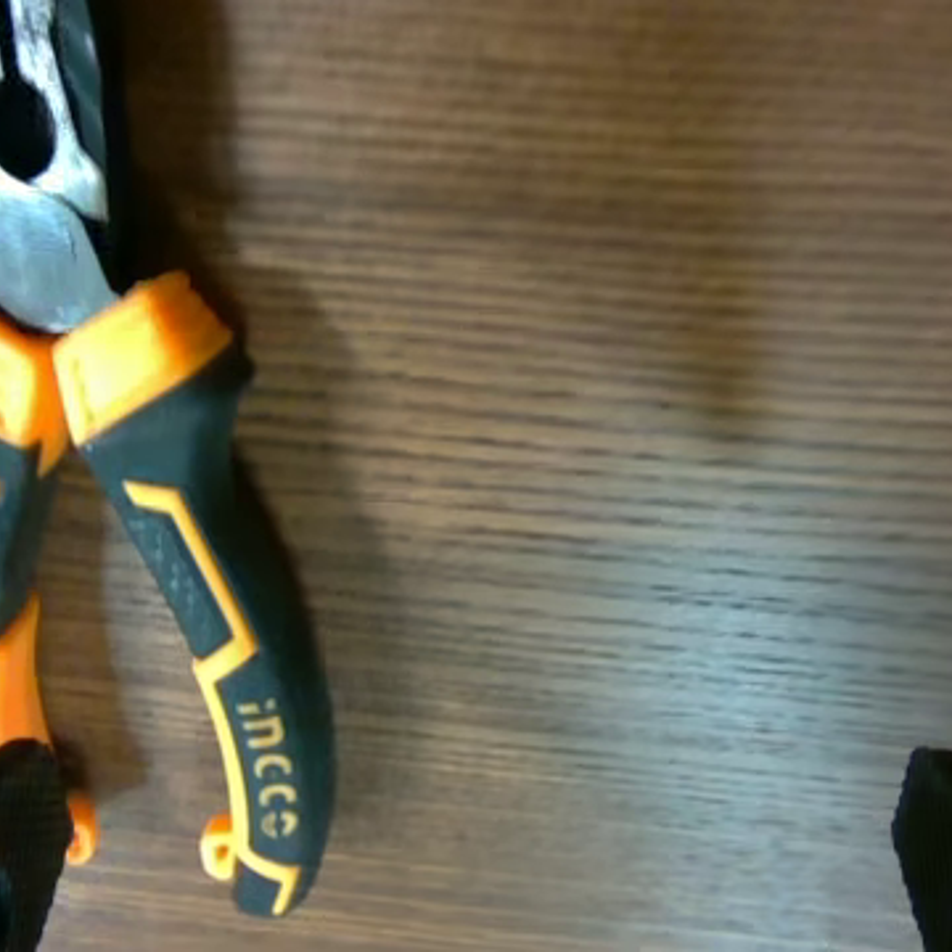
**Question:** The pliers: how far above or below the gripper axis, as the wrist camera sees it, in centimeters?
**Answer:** The pliers is 4.2 cm up.

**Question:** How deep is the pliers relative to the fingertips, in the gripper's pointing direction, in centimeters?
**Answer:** 2.4 cm more.

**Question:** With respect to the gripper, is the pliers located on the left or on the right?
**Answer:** Going by the photo, left.

